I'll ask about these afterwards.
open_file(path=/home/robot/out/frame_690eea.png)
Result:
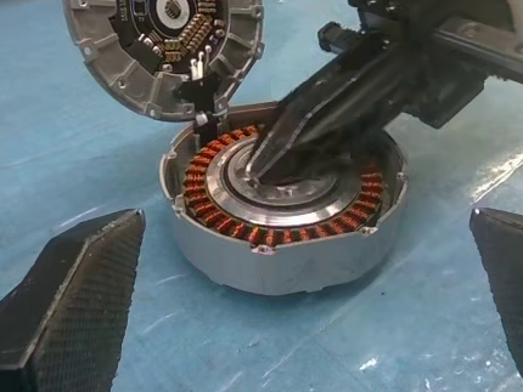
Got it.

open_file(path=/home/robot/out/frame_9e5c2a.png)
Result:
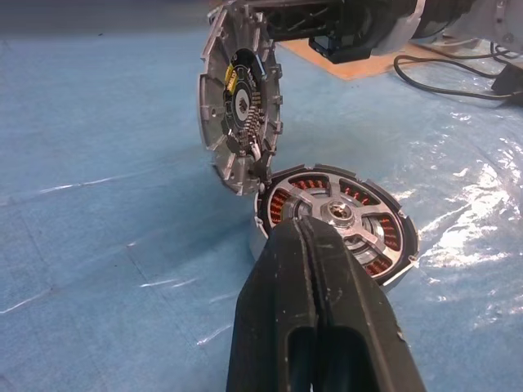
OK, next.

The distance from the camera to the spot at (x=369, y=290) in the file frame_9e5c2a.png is 7 centimetres.
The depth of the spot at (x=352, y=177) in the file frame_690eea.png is 18 centimetres.
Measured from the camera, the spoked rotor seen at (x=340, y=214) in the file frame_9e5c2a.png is 19 centimetres away.
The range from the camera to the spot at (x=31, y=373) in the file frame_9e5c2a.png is 13 centimetres.
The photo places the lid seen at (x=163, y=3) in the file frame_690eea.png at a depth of 19 centimetres.
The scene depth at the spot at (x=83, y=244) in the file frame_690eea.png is 8 centimetres.
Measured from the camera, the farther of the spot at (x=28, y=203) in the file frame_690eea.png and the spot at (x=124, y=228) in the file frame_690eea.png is the spot at (x=28, y=203) in the file frame_690eea.png.
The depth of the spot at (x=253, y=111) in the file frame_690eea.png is 21 centimetres.
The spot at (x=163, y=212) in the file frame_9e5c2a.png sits 21 centimetres from the camera.
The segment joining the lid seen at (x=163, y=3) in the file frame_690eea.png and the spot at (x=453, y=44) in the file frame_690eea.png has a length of 11 centimetres.
